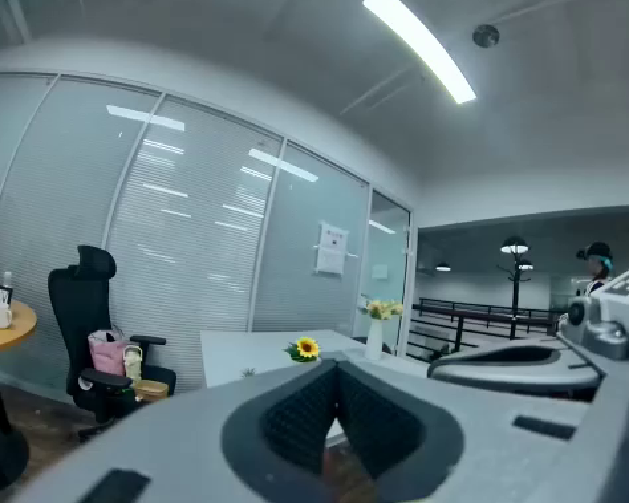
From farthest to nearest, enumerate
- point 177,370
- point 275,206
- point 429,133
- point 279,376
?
point 429,133
point 275,206
point 177,370
point 279,376

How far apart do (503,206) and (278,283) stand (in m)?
2.540

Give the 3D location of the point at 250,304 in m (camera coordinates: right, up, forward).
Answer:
(-0.496, -0.402, 1.482)

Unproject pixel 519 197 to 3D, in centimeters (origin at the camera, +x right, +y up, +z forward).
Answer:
(221.5, 63.5, 150.6)

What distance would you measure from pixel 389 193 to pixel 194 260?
7.470ft

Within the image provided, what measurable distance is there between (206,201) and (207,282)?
0.571 m

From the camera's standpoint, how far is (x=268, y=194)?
1.616 metres

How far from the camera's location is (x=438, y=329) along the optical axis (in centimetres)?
229.0

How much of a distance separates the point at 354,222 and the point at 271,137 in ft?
3.833

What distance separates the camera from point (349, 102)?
209.8cm

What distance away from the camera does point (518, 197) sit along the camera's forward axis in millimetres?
1519

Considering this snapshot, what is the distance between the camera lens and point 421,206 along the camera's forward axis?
108.76 inches

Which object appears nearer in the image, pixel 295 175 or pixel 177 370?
pixel 177 370

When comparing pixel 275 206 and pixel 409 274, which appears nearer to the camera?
pixel 275 206

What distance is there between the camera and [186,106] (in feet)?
4.063

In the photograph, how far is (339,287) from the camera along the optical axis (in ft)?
6.363

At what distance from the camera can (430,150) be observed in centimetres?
276.0

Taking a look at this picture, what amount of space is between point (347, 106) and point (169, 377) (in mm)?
2979

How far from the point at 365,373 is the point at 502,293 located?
3848mm

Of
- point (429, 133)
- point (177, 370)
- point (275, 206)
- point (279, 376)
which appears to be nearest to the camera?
point (279, 376)

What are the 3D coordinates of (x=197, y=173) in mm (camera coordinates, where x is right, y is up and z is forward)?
(-852, 564, 1315)

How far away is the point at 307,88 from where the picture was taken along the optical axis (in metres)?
1.846

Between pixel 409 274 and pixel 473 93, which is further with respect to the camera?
pixel 409 274
